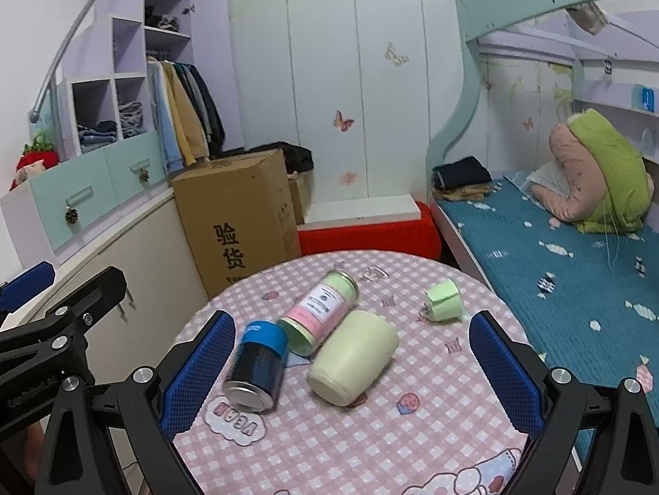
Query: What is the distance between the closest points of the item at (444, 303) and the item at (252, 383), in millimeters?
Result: 205
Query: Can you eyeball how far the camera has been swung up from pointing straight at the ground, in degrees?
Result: 62
